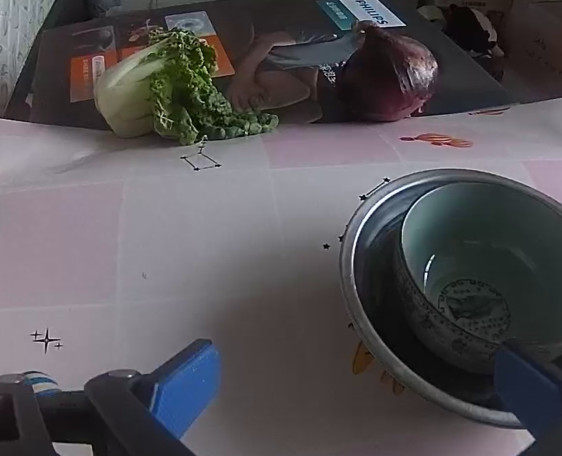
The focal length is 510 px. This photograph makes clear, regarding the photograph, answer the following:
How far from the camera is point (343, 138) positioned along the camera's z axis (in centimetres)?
42.2

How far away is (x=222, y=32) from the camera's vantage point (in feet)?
2.026

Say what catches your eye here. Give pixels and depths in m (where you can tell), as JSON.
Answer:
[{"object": "larger metal bowl", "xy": [373, 302], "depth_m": 0.243}, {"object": "leafy green vegetable", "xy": [174, 90], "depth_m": 0.427}, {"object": "red cabbage", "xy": [387, 76], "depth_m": 0.447}, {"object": "dark box", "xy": [215, 35]}, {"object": "pale green ceramic bowl", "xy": [496, 275], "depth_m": 0.281}, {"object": "pink table", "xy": [113, 240], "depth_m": 0.316}]

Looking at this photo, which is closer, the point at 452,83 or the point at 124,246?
the point at 124,246

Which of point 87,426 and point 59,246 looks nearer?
point 87,426

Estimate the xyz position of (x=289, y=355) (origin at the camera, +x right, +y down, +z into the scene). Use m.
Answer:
(0.004, 0.068, 0.268)

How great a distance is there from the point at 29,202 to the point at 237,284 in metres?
0.169

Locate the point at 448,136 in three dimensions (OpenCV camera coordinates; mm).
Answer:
(144, -80, 422)

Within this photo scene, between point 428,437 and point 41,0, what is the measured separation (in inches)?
42.83

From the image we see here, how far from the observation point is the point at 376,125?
468mm

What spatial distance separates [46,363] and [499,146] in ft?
1.239

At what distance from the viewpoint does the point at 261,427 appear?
240 millimetres

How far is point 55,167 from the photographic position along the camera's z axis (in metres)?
0.376

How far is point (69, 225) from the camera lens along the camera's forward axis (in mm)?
323

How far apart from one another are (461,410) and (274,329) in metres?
0.114

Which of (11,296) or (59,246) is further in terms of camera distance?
(59,246)

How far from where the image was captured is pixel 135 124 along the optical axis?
17.18 inches

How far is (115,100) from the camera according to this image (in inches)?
16.65
